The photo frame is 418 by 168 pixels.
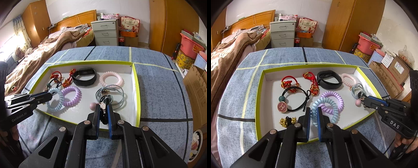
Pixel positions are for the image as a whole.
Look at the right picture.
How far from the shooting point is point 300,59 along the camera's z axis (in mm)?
244

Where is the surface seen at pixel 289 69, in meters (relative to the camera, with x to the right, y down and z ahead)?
(-0.053, -0.044, 0.172)

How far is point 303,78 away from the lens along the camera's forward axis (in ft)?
0.63

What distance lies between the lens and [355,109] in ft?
0.52

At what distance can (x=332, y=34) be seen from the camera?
3.460ft

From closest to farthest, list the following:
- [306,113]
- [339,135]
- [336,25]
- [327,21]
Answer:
[339,135]
[306,113]
[336,25]
[327,21]

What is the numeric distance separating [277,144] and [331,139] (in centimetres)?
5.0

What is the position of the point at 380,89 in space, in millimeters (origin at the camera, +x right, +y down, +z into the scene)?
(267, 2, 233)

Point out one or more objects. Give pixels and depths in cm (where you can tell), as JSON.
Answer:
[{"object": "table", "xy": [230, 103]}, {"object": "yellow-rimmed tray", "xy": [258, 98], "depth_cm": 10.9}, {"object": "blue coil hair tie", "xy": [333, 107]}, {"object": "purple coil", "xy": [338, 98], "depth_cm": 16.5}]

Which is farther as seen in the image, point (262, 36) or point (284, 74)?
point (262, 36)

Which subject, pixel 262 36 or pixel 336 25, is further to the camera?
pixel 336 25

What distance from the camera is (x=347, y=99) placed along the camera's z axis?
0.17m

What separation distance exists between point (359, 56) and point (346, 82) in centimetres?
94.9

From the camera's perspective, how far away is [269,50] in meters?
0.26

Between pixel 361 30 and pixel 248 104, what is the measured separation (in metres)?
1.25

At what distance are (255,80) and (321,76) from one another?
0.554ft

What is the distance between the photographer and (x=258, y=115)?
0.09 meters

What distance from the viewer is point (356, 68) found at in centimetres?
23.1
